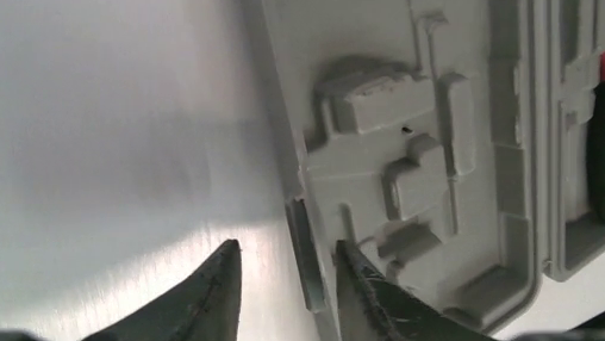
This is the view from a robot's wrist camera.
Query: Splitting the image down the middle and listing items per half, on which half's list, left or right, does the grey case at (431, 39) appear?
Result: Right.
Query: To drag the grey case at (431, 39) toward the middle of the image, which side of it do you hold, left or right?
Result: Left.
